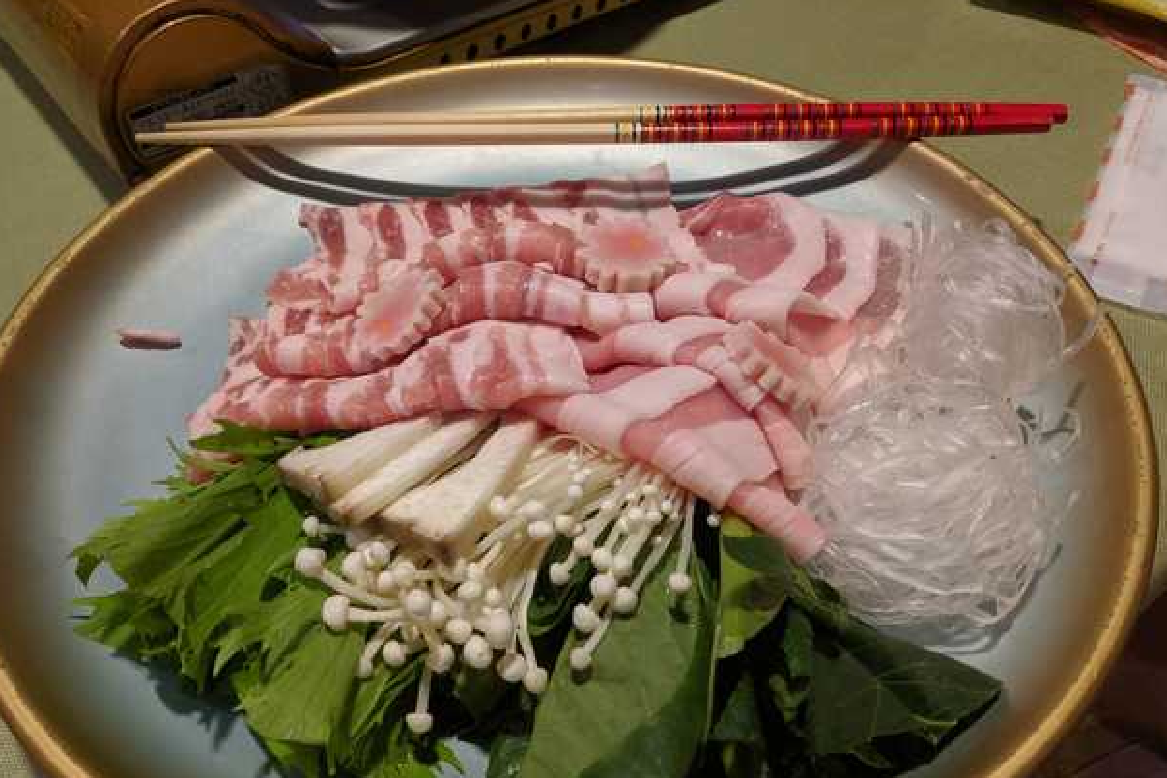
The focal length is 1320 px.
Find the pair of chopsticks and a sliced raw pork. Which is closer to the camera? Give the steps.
Pair of chopsticks: pixel (623, 126), depth ~ 33.1 cm
Sliced raw pork: pixel (416, 381), depth ~ 27.9 cm
Compare the depths: 27.9 < 33.1
Closer: sliced raw pork
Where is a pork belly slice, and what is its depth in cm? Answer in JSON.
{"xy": [464, 232], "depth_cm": 30.8}
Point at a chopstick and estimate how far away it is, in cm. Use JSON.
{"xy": [623, 130], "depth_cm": 33.1}
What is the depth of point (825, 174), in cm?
34.4
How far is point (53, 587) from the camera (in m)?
0.27
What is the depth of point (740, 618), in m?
0.24
